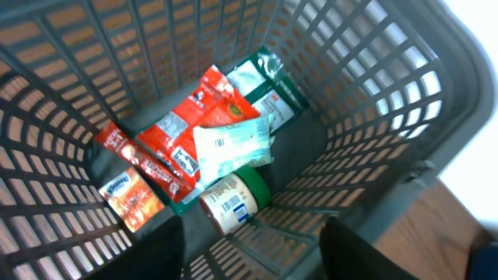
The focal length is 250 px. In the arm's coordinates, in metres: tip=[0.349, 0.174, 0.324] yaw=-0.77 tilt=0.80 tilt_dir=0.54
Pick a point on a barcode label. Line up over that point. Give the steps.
Barcode label: pixel (189, 166)
Where the gripper would land: (197, 223)
Offset right in the image ≈ -0.019 m
Offset up in the image ≈ 0.078 m
Image right, in the arm's axes = (cos(yaw), sin(yaw)) = (cos(-0.77), sin(-0.77)) = (0.718, -0.696)
Image up, in the arm's axes = (-sin(yaw), cos(yaw)) = (0.696, 0.718)
Move = offset right * image right + offset up * image up = -0.019 * (0.718, -0.696) + 0.078 * (0.696, 0.718) = (0.041, 0.069) m
Target = tip + move = (0.349, 0.174) + (0.041, 0.069) = (0.390, 0.243) m
Distance to move = sqrt(0.041^2 + 0.069^2) = 0.080 m
Lined up already (within 0.02 m)? 0.080 >= 0.02, so no
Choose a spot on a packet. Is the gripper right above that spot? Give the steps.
Packet: pixel (128, 194)
Where the gripper would land: (197, 223)
Offset right in the image ≈ -0.094 m
Offset up in the image ≈ 0.035 m
Image right, in the arm's axes = (cos(yaw), sin(yaw)) = (cos(-0.77), sin(-0.77)) = (0.718, -0.696)
Image up, in the arm's axes = (-sin(yaw), cos(yaw)) = (0.696, 0.718)
Move = offset right * image right + offset up * image up = -0.094 * (0.718, -0.696) + 0.035 * (0.696, 0.718) = (-0.043, 0.091) m
Target = tip + move = (0.349, 0.174) + (-0.043, 0.091) = (0.306, 0.265) m
Distance to move = sqrt((-0.043)^2 + 0.091^2) = 0.101 m
Lined up (within 0.02 m)? 0.101 >= 0.02, so no
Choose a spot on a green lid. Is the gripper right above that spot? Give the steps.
Green lid: pixel (247, 174)
Where the gripper would land: (197, 223)
Offset right in the image ≈ 0.062 m
Offset up in the image ≈ 0.067 m
Image right, in the arm's axes = (cos(yaw), sin(yaw)) = (cos(-0.77), sin(-0.77)) = (0.718, -0.696)
Image up, in the arm's axes = (-sin(yaw), cos(yaw)) = (0.696, 0.718)
Move = offset right * image right + offset up * image up = 0.062 * (0.718, -0.696) + 0.067 * (0.696, 0.718) = (0.091, 0.005) m
Target = tip + move = (0.349, 0.174) + (0.091, 0.005) = (0.440, 0.179) m
Distance to move = sqrt(0.091^2 + 0.005^2) = 0.091 m
Lined up (within 0.02 m)? 0.091 >= 0.02, so no
